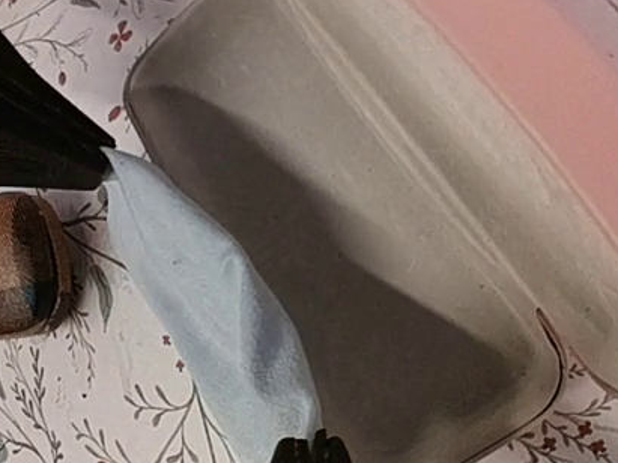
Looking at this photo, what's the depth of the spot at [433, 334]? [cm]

13.0

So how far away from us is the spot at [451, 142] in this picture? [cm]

12.0

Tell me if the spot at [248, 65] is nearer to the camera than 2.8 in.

No

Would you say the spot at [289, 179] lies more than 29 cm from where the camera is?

No

